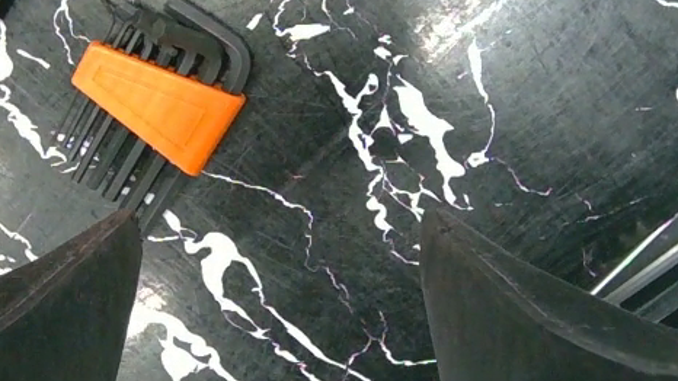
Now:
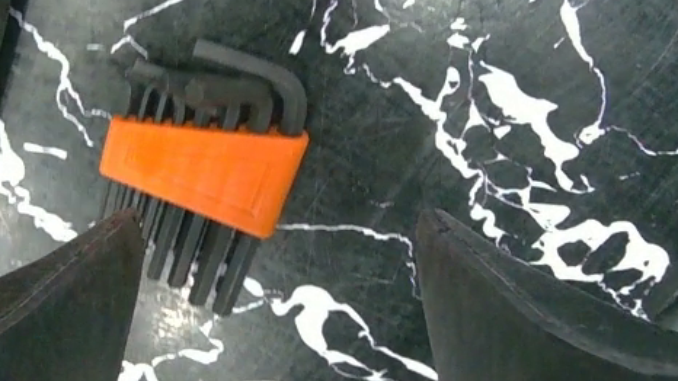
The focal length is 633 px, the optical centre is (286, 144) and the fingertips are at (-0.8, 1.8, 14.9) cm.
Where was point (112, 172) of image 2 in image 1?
[80, 84]
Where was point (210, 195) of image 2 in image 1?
[153, 125]
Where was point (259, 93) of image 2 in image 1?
[212, 49]
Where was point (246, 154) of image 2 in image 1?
[190, 98]
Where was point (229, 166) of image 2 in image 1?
[174, 104]
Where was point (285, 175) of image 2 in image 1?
[219, 125]
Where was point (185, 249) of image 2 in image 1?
[123, 168]
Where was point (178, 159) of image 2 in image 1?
[135, 86]
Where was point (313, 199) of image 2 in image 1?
[239, 156]
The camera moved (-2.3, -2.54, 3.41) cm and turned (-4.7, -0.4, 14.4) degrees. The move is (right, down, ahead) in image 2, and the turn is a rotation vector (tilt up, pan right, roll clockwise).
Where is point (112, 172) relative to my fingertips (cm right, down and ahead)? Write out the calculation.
Same point in image 1: (80, 84)
Lens distortion: small
With the camera's turn undone = (80, 84) rotated by (4.7, 0.4, -14.4) degrees = (68, 85)
Disparity in y = 85 - 172 = -87 px
Pixels from centre = 85 - 144 = -59 px
Depth = (focal length * move down - pixels from centre * move ahead) / disparity = (633 * (-2.54) - (-59) * 3.41) / (-87) = (-1607.82 - (-201.19)) / (-87) = -1406.63 / (-87) = 16.2 cm
Right of the camera = (x - centre x) * depth / focal length = (112 - 286) * 16.2 / 633 = -4.5 cm
Down from the camera = (y - centre y) * depth / focal length = (172 - 144) * 16.2 / 633 = 0.7 cm
Offset = (right, down, depth) - fingertips = (-4.5, 0.7, 16.2) - (-0.8, 1.8, 14.9) = (-3.7, -1.1, 1.3) cm
Is that point where the fingertips would close? no
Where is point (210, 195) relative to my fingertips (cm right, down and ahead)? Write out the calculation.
Same point in image 1: (153, 125)
Lens distortion: small
With the camera's turn undone = (153, 125) rotated by (4.7, 0.4, -14.4) degrees = (150, 107)
Disparity in y = 107 - 195 = -88 px
Pixels from centre = 107 - 144 = -37 px
Depth = (focal length * move down - pixels from centre * move ahead) / disparity = (633 * (-2.54) - (-37) * 3.41) / (-88) = (-1607.82 - (-126.17)) / (-88) = -1481.65 / (-88) = 16.8 cm
Right of the camera = (x - centre x) * depth / focal length = (210 - 286) * 16.8 / 633 = -2.0 cm
Down from the camera = (y - centre y) * depth / focal length = (195 - 144) * 16.8 / 633 = 1.4 cm
Offset = (right, down, depth) - fingertips = (-2.0, 1.4, 16.8) - (-0.8, 1.8, 14.9) = (-1.2, -0.4, 1.9) cm
Is that point where the fingertips would close? no
